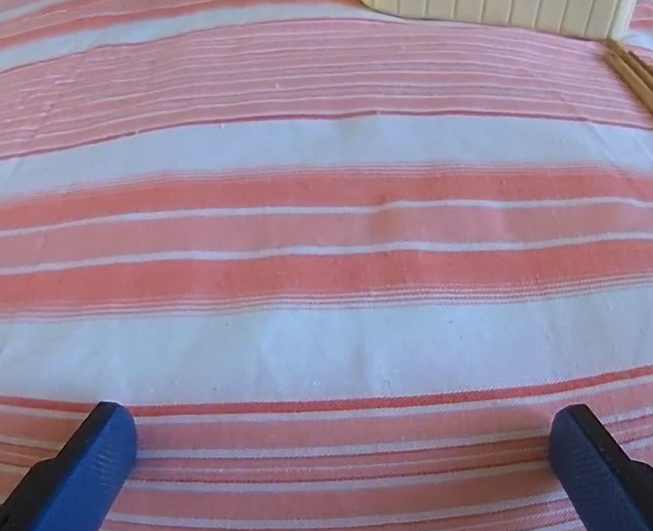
Seen from the camera, the spot at (x=207, y=140) lies at a depth of 17.2 centimetres.
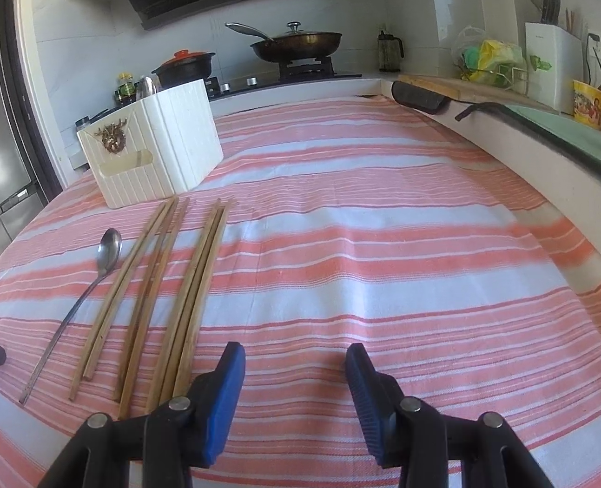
Seen from the camera, the spot at (x=90, y=345) lies at a depth of 14.6 centimetres.
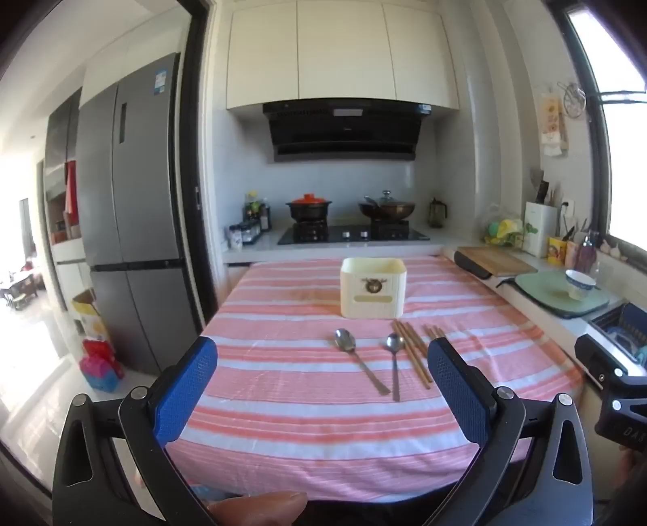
Seen from the camera, the spot at (x=305, y=155) lies at a depth of 140.3 centimetres.
